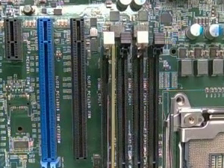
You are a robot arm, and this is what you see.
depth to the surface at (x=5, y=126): 7.4 in
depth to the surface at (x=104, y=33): 7.0 in
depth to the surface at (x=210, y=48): 8.0 in
